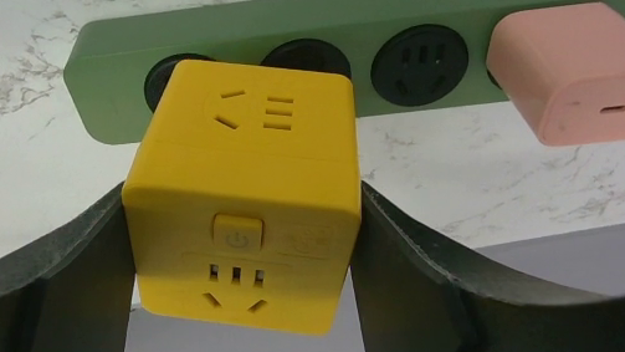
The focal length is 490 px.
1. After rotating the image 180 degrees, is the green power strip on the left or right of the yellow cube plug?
right
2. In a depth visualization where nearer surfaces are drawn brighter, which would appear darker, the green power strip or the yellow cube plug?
the green power strip
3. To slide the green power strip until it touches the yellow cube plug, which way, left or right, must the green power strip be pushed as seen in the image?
right
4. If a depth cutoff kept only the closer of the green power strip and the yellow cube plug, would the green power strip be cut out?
yes
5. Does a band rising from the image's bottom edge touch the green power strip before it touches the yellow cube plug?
no
